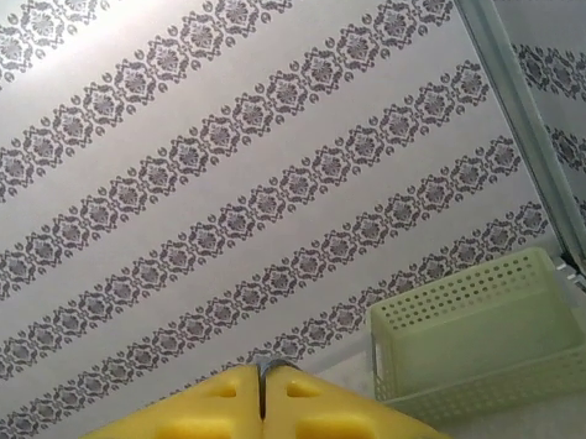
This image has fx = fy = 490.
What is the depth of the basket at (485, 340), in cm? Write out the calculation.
Real span ≈ 29.5 cm
Opposite edges: (375, 378), (574, 314)
Apparent span = √((574 − 375)² + (378 − 314)²) = 209 px
Distance = focal length × real span / apparent span = 490 × 29.5 / 209 = 69.2 cm
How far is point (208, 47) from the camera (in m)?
0.694
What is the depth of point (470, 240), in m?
0.821
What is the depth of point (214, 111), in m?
0.729
